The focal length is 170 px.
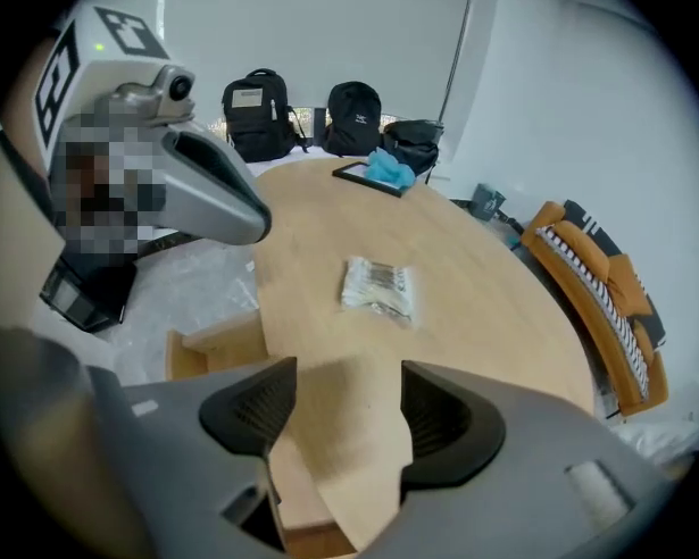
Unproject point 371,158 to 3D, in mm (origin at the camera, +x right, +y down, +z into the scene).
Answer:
(62, -347, 430)

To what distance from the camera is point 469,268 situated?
10.20 inches

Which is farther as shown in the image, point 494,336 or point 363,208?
point 363,208

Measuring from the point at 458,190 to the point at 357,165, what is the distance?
4.327 feet

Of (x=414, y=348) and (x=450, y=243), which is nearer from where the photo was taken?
(x=414, y=348)

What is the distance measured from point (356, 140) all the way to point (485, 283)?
93.3cm

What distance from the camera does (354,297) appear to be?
0.607 ft

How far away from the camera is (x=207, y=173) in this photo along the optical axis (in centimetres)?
7.1

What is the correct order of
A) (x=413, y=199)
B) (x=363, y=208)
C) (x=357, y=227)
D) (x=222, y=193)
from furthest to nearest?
1. (x=413, y=199)
2. (x=363, y=208)
3. (x=357, y=227)
4. (x=222, y=193)

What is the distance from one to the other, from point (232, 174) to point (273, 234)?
177 millimetres

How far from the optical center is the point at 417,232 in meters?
0.30

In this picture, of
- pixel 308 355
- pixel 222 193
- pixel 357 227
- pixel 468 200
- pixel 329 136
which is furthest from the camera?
pixel 468 200

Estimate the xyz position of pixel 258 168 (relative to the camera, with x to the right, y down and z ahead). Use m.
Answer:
(-0.461, -0.562, 0.718)

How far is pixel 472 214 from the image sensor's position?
1455 mm

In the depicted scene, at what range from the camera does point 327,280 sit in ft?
0.71

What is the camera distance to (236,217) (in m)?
0.08

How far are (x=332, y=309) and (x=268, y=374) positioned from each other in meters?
0.12

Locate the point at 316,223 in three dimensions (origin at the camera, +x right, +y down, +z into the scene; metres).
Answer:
(-0.058, -0.099, 0.289)

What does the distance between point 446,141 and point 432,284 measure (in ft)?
4.66

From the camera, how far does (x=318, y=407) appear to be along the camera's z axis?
0.423 feet

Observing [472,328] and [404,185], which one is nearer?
[472,328]

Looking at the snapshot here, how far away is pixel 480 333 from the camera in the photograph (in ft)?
0.61

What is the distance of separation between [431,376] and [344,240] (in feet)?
0.76
